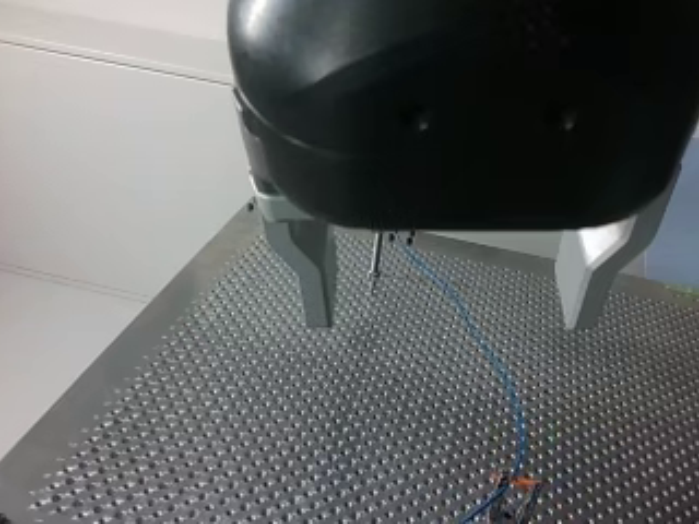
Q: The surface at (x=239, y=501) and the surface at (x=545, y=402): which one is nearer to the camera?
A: the surface at (x=239, y=501)
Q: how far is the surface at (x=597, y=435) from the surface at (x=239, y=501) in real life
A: about 15.6 in
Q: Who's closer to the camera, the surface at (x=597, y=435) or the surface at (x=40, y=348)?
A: the surface at (x=597, y=435)
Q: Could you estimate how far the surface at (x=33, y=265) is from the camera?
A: about 79.8 in
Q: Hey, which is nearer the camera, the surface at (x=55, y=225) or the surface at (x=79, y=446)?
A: the surface at (x=79, y=446)
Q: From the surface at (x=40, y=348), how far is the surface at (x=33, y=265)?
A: about 13.0 in
